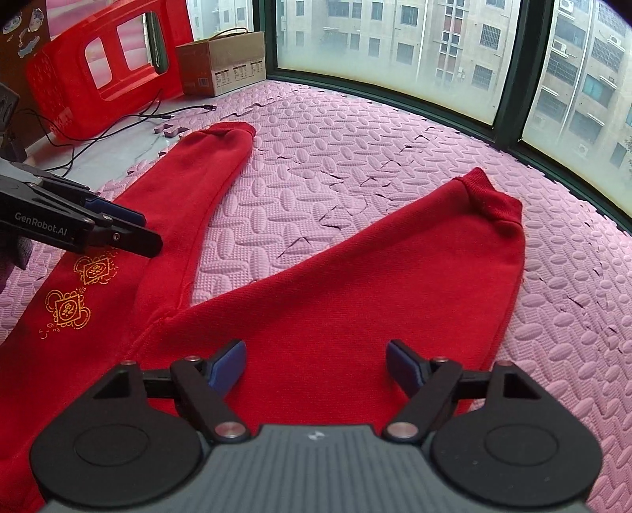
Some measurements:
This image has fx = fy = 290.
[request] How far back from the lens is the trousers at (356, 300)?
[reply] 187mm
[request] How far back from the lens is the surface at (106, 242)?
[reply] 148mm
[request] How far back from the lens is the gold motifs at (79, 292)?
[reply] 186mm
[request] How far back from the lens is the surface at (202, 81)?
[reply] 539mm
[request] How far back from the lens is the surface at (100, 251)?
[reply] 216mm
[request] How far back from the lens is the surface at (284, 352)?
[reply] 163mm
